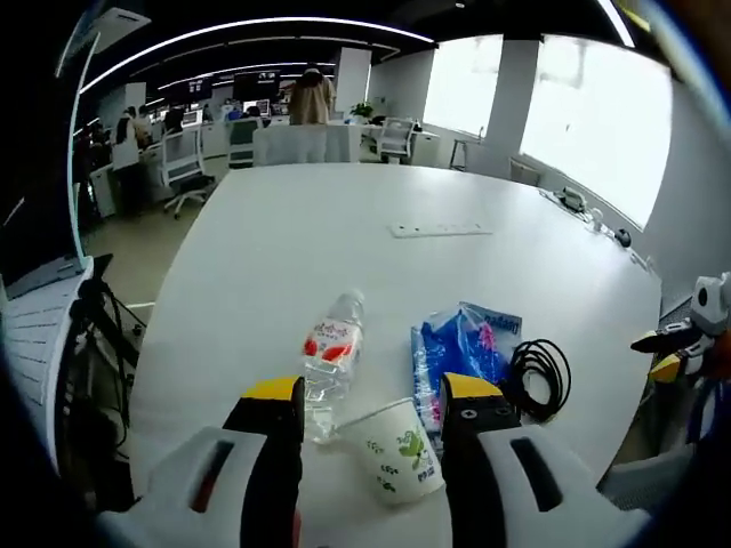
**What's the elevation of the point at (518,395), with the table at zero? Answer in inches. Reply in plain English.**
Measured up from the table, the point at (518,395) is at 1.0 in.

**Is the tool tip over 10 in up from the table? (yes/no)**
No

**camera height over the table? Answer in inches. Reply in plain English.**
The lens's height over the table is 9.4 in.

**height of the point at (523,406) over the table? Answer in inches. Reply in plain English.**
Relative to the table, the height of the point at (523,406) is 0.8 in.

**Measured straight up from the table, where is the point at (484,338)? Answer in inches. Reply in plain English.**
The point at (484,338) is 1.0 in above the table.

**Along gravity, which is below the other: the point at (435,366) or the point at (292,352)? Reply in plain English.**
The one that's lower is the point at (292,352).

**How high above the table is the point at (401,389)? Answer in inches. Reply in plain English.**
The point at (401,389) is 0.0 in above the table.

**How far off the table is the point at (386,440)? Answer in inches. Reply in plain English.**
The point at (386,440) is 2.4 in above the table.

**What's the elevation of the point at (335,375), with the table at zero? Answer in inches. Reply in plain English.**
The point at (335,375) is 2.0 in above the table.

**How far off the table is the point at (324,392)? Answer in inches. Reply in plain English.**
The point at (324,392) is 1.9 in above the table.

